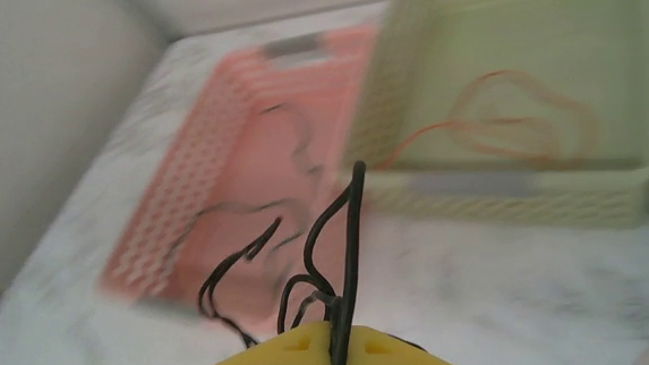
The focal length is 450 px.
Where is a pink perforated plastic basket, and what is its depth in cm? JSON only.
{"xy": [252, 156], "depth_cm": 52.0}
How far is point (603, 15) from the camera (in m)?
0.403
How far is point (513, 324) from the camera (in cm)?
30.2
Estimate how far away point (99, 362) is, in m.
0.455
